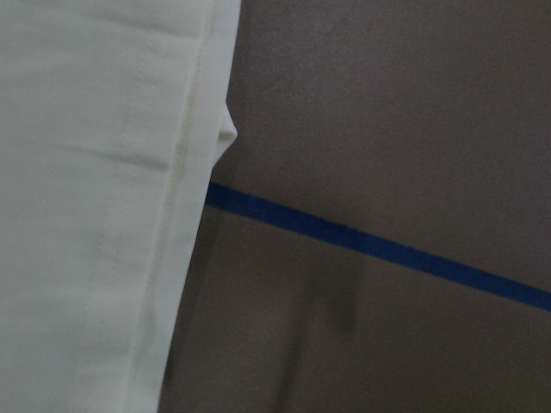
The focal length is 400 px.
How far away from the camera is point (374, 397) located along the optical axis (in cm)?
18.8

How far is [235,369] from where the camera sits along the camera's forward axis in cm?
16.8

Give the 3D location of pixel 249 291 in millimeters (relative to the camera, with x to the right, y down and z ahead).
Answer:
(-12, 37, 170)

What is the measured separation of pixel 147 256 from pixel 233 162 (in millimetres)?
52

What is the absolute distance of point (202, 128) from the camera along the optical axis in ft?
0.52

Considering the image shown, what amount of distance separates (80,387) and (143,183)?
0.08 m

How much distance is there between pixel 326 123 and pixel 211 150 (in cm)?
5.7

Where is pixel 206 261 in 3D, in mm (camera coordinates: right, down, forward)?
(-29, 23, 165)

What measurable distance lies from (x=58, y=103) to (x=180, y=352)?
0.346ft

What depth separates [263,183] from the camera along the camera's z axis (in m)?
0.17

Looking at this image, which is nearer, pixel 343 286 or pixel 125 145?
pixel 125 145

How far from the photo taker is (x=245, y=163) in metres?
0.17

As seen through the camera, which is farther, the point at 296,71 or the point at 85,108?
the point at 296,71

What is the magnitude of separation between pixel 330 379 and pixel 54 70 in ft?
0.56

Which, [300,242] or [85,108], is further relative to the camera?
[300,242]

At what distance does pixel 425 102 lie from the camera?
198mm

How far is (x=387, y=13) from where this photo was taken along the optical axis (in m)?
0.19

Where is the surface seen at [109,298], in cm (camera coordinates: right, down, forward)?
(-6.2, 3.4, 14.7)

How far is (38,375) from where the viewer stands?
14.0cm

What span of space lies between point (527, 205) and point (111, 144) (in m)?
0.21

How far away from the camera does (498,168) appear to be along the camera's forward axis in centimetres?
21.1
